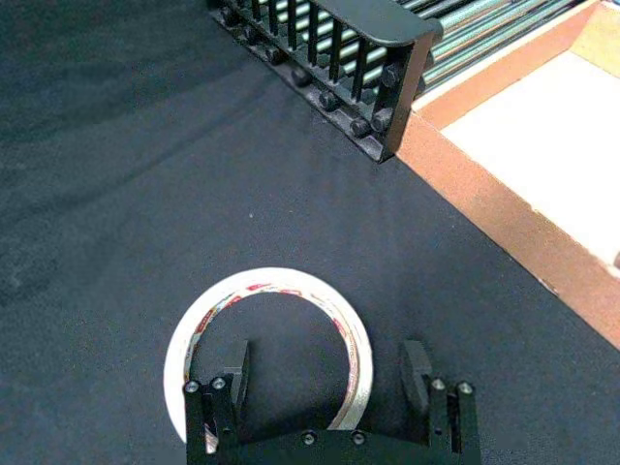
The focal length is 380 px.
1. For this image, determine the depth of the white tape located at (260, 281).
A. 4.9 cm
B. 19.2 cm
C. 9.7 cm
B
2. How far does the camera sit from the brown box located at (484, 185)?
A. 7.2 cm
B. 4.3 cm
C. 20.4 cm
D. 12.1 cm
C
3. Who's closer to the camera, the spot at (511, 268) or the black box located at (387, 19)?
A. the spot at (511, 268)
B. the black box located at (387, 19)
B
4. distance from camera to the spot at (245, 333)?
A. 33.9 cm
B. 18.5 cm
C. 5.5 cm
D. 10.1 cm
B
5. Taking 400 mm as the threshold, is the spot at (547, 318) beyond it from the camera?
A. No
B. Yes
A
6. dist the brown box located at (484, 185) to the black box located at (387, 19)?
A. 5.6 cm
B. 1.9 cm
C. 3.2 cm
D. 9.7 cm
D
